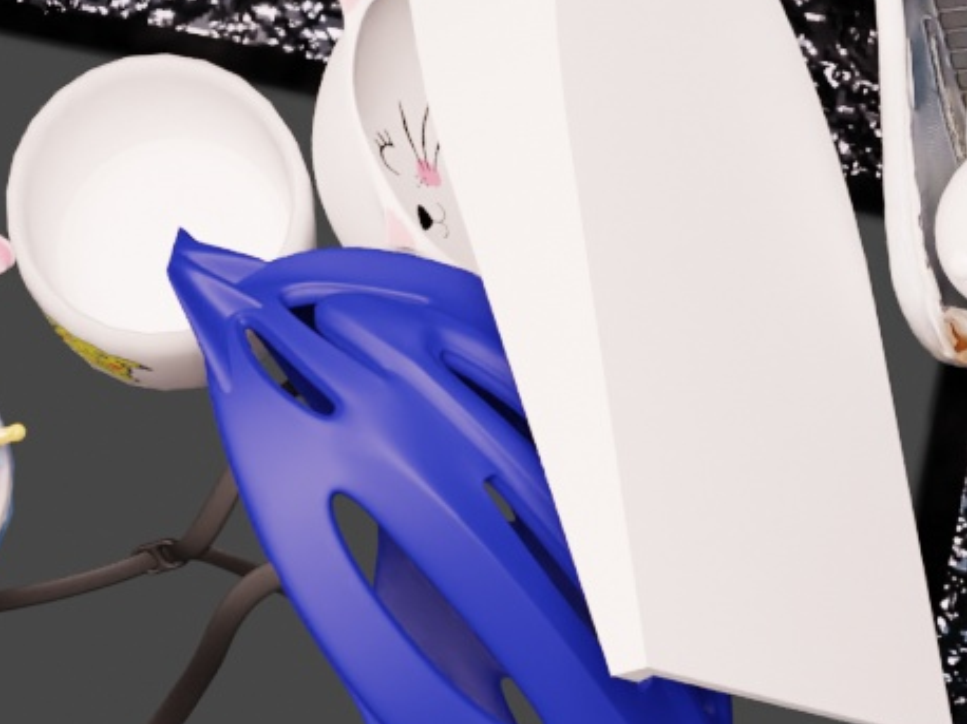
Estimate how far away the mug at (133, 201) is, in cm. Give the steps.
Edges: (163, 54), (163, 392)
Physical span ≈ 10.6 cm
Apparent span = 392 - 54 = 338 px
Focal length ≈ 1940 px
Depth = focal length · physical span / apparent span = 1940 · 10.6 / 338 = 60.8 cm
